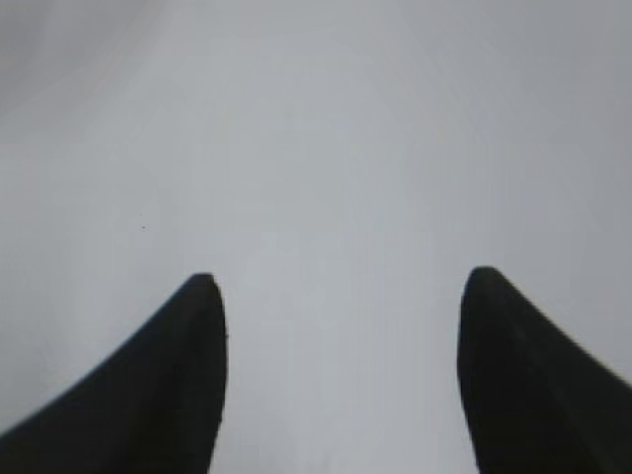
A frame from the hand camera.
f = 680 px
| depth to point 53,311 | 0.353 meters. |
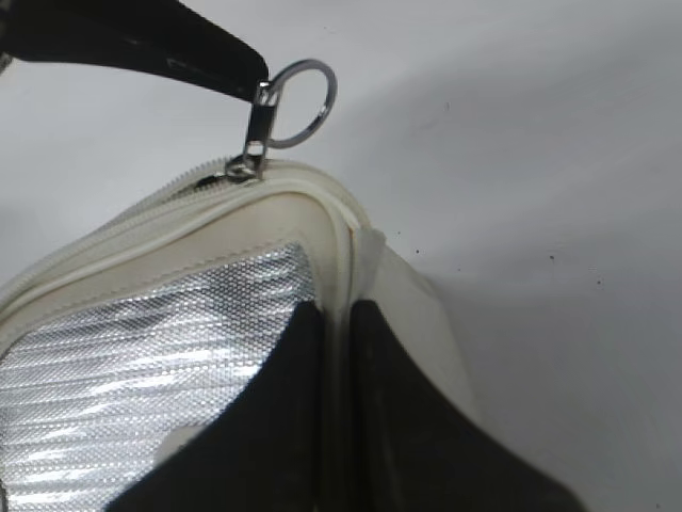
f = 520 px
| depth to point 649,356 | 0.204 meters. |
